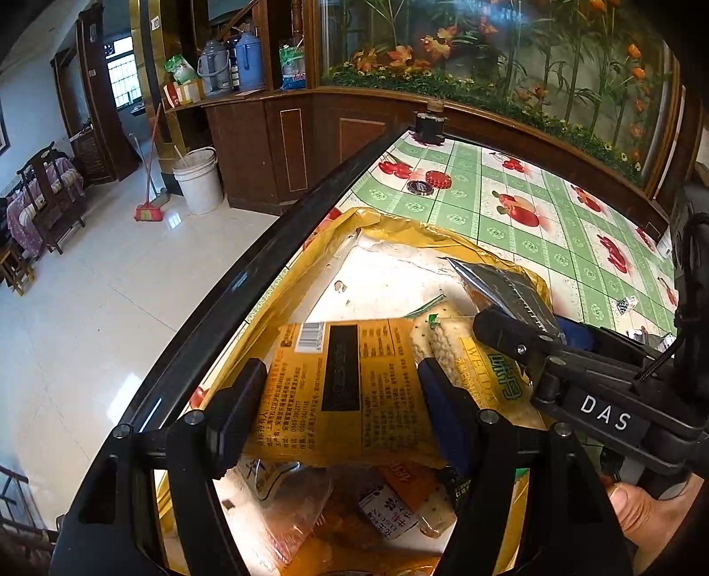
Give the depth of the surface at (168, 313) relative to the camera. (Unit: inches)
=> 44.6
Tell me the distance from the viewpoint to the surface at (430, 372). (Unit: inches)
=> 3.9
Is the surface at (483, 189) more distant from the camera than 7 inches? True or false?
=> True
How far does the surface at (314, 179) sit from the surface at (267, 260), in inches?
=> 53.1
